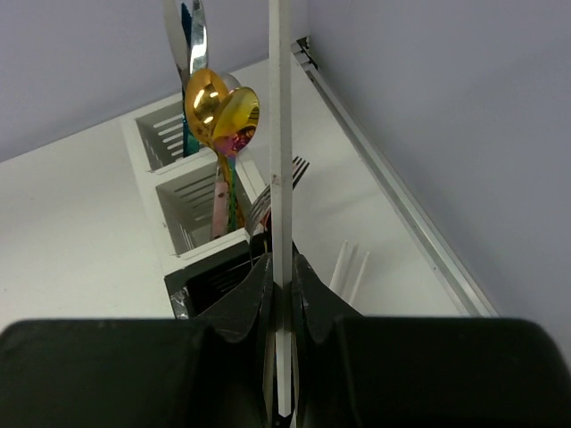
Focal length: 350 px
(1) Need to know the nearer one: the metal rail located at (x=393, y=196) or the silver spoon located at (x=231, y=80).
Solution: The silver spoon is the nearer one.
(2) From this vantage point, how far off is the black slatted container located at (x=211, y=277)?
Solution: I'd estimate 28.8 cm.
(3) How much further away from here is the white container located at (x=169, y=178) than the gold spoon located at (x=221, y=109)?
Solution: Roughly 4.9 cm farther from the camera.
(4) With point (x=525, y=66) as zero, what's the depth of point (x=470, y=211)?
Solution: 12.8 cm farther.
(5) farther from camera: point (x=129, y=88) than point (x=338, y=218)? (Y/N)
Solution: Y
